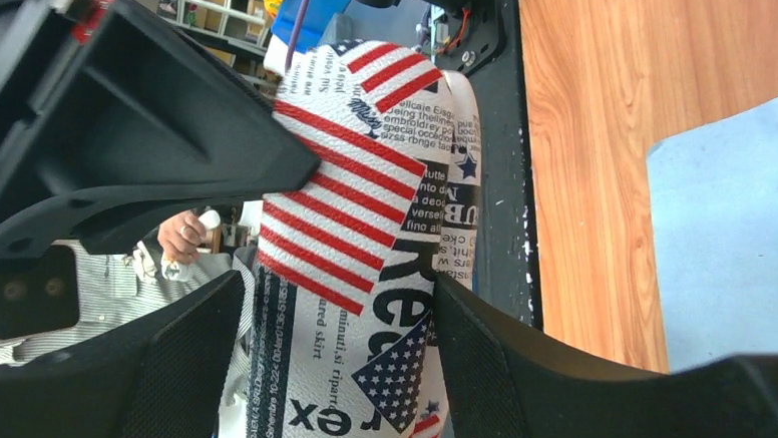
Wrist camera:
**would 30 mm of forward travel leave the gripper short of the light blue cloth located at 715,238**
Yes

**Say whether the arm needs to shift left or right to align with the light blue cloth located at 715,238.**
Right

